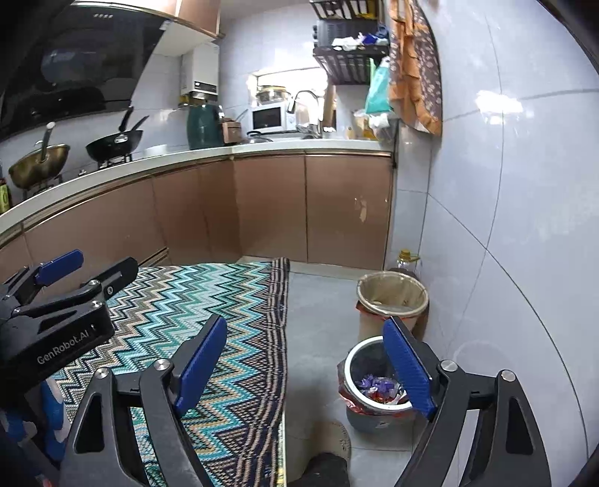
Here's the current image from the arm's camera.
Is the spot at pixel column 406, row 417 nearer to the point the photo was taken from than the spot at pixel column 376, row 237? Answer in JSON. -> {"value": true}
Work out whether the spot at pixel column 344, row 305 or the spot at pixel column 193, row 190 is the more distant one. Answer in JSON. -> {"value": "spot at pixel column 344, row 305"}
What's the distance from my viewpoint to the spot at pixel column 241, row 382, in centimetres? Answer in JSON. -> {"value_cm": 29.2}
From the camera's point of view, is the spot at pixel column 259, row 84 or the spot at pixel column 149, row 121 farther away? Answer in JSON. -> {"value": "spot at pixel column 259, row 84"}
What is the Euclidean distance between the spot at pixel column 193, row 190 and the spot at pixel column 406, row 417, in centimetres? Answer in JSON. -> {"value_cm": 120.6}
